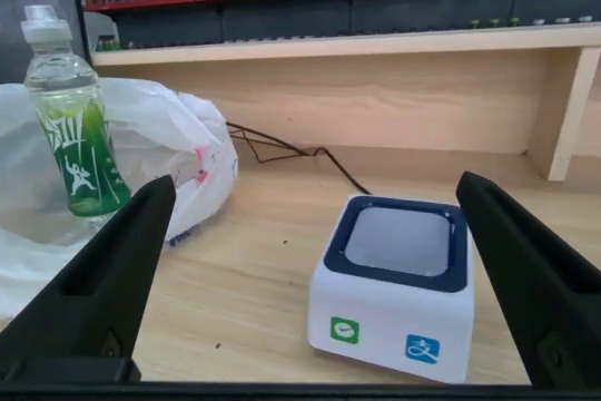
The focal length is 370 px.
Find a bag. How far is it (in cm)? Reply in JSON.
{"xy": [5, 245], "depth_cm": 34.1}
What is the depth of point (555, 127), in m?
0.451
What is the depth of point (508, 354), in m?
0.241
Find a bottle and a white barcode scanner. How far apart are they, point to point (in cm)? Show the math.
Bottle: at (71, 123), depth ≈ 37.9 cm
White barcode scanner: at (394, 290), depth ≈ 21.3 cm
Difference in the image plane ≈ 32.1 cm
Depth difference = 37.9 - 21.3 = 16.6 cm
Distance = √(difference in the image plane² + depth difference²) = √(32.1² + 16.6²) = 36.1 cm
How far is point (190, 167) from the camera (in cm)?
51.3
